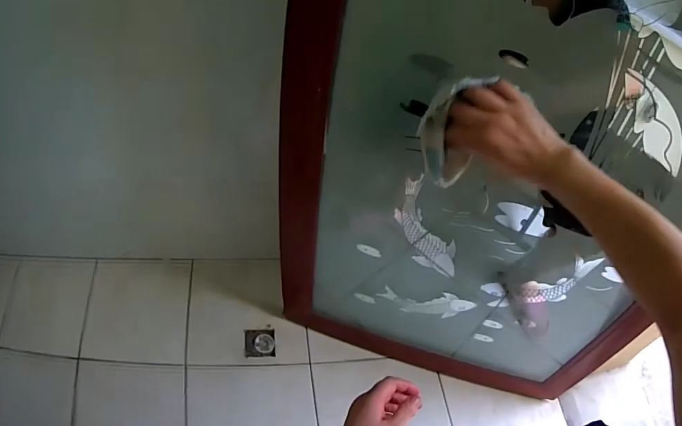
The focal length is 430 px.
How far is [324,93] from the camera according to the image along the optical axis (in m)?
0.566

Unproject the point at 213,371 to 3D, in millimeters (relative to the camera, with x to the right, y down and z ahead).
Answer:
(-323, 381, 955)

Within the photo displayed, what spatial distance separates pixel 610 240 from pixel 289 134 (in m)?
0.464

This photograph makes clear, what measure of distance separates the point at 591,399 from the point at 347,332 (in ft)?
2.207

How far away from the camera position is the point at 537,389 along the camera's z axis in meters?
0.936

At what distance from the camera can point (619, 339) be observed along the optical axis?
0.720 meters

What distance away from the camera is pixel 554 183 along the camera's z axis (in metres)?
0.403

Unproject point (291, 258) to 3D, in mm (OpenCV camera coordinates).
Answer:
(-102, 92, 858)

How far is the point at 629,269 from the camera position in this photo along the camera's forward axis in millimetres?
336

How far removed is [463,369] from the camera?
995 millimetres

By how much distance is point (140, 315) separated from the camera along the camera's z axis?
1.002m

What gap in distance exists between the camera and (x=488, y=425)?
909 millimetres

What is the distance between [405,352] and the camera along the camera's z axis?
103.0 centimetres

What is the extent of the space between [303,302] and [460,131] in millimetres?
633

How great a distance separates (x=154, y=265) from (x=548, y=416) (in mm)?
1132

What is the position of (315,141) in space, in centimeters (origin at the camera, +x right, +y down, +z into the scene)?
(-3.9, -10.5, 62.8)
